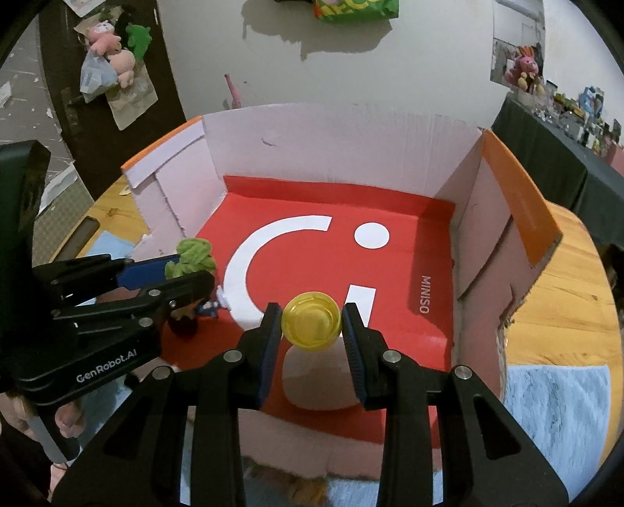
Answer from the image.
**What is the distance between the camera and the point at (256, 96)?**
98.3 cm

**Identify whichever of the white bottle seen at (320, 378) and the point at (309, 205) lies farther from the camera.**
the point at (309, 205)

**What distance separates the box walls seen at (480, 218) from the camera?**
14.6 cm

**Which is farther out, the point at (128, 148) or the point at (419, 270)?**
the point at (128, 148)

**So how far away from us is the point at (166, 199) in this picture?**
19.4 cm

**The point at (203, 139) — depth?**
21.5 cm

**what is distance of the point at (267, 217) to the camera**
24.2 cm

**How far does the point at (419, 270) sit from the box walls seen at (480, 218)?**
6.6 cm

